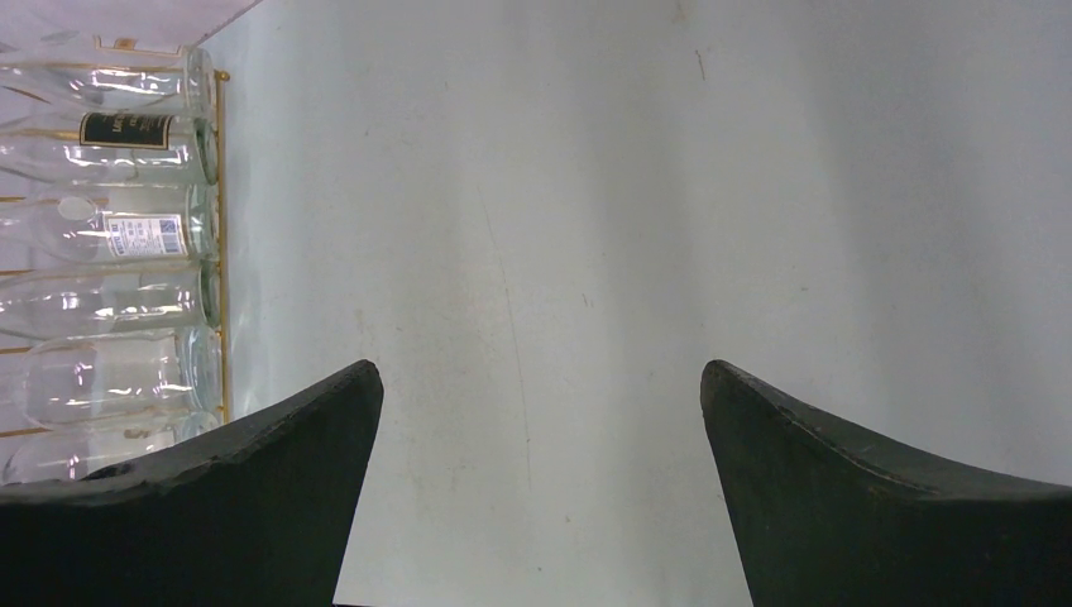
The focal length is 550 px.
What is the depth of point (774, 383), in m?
0.35
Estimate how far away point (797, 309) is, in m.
0.35
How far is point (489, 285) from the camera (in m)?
0.46
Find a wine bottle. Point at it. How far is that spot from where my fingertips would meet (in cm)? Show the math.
Where the fingertips would meet: at (538, 370), depth ≈ 14.9 cm
Wine bottle: at (95, 224), depth ≈ 55.1 cm
Ahead = object depth − fingertip depth = 55.1 − 14.9 = 40.2 cm
Right of the fingertips ≈ -45.5 cm
Down from the fingertips ≈ -10.0 cm
Distance = √(ahead² + right² + down²) = √(40.2² + (-45.5)² + (-10.0)²) = 61.5 cm
